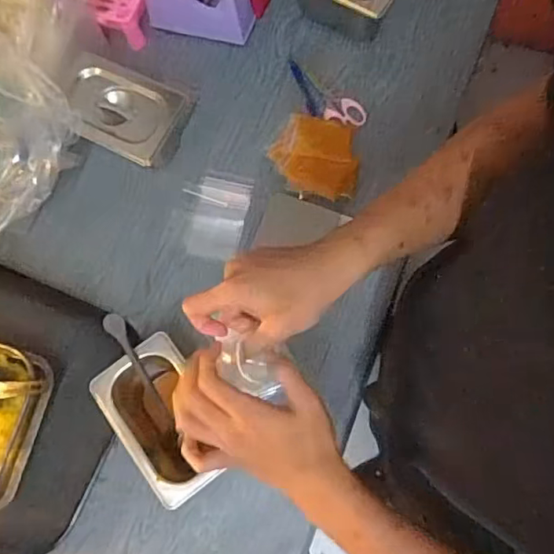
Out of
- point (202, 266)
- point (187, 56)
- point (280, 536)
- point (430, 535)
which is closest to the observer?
point (430, 535)

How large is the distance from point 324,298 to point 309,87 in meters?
0.50

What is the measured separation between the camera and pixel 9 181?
2.272ft

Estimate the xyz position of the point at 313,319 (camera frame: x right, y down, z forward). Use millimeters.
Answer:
(30, 35, 463)

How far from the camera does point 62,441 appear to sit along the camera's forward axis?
28.72 inches

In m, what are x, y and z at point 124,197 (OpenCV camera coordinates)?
(-0.224, -0.116, 0.827)

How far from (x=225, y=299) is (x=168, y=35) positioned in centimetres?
60.6

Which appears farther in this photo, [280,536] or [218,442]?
[280,536]

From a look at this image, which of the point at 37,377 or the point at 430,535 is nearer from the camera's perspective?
the point at 430,535

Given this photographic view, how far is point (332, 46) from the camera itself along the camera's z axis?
33.77 inches

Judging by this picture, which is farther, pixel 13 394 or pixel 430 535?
pixel 13 394

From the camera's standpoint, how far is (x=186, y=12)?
86.4 centimetres

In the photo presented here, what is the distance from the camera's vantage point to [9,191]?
69.3 centimetres

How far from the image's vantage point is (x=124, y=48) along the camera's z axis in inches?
34.59

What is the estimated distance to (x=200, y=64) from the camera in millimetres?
880

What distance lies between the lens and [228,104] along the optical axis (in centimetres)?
85.3

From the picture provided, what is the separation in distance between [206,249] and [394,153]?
305 millimetres

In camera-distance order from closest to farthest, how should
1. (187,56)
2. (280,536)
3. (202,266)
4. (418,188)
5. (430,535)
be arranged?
(430,535) < (418,188) < (280,536) < (202,266) < (187,56)

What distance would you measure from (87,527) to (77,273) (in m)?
0.34

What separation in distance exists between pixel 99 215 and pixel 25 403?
28.2cm

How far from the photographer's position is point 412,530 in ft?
1.38

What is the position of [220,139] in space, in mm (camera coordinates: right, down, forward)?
(-84, -204, 841)

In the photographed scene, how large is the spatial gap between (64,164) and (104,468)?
1.317 feet
